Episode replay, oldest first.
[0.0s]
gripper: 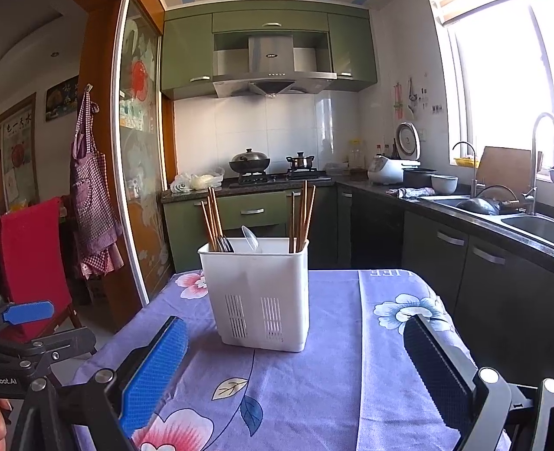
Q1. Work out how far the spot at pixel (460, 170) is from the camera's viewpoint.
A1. It's 4.2 ft away.

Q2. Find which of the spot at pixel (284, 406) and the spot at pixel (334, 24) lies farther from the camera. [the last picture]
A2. The spot at pixel (334, 24) is further.

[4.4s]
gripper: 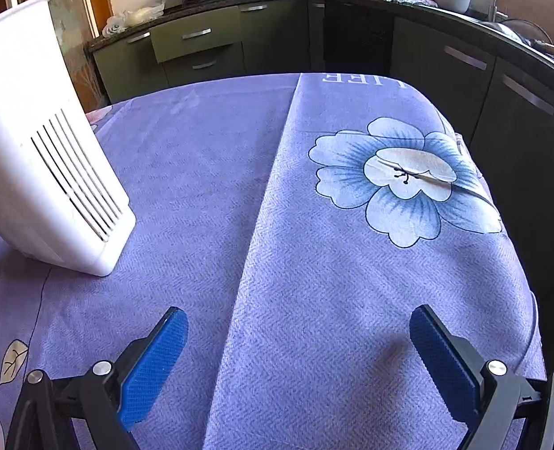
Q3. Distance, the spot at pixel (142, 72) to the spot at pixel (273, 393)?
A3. Roughly 5.7 ft.

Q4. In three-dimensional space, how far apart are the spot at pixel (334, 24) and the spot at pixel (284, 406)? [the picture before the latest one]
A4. About 8.1 ft, straight-line.

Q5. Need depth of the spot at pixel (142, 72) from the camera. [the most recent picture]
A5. That's 4.2 ft.

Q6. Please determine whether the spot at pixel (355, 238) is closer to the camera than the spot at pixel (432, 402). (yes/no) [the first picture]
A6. no

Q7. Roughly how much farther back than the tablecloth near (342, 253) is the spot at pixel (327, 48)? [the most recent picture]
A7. 3.3 ft behind.

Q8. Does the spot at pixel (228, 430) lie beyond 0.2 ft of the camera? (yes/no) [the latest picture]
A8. yes

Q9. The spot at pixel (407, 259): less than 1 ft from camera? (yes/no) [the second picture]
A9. yes

